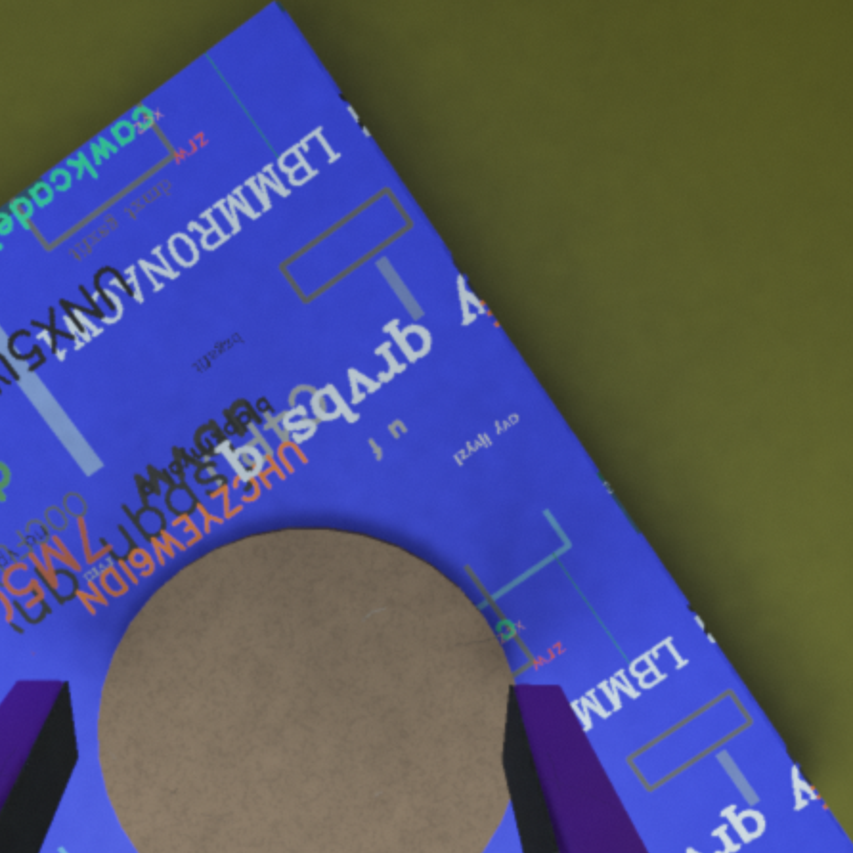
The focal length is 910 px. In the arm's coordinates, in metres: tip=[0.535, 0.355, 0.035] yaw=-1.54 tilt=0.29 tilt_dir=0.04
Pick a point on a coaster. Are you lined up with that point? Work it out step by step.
Coaster: at (306, 731)
Going straight down, the gripper lands at: (296, 686)
Error right in the image: about 0.003 m
Error up in the image: about -0.009 m
Image right, in the arm's axes = (cos(yaw), sin(yaw)) = (cos(-1.54), sin(-1.54)) = (0.031, -1.000)
Image up, in the arm's axes = (-sin(yaw), cos(yaw)) = (1.000, 0.031)
Move = error right * image right + error up * image up = 0.003 * (0.031, -1.000) + (-0.009) * (1.000, 0.031) = (-0.009, -0.003) m
Target = tip + move = (0.535, 0.355) + (-0.009, -0.003) = (0.526, 0.352) m
Distance to move = sqrt((-0.009)^2 + (-0.003)^2) = 0.009 m
Lined up (within 0.02 m)? 0.009 < 0.02, so yes
